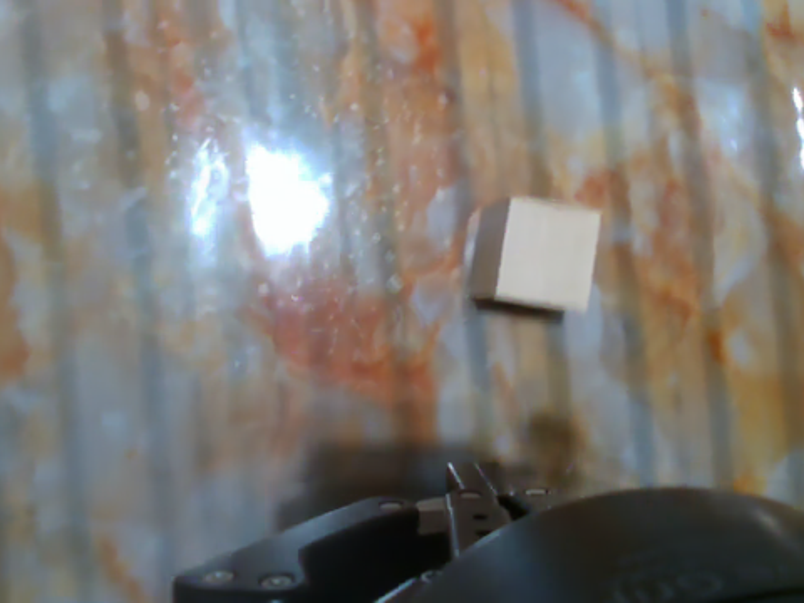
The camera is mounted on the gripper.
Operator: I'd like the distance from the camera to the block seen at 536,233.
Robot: About 38.2 cm.
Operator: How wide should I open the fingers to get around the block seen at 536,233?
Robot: 6.4 cm, roughly.
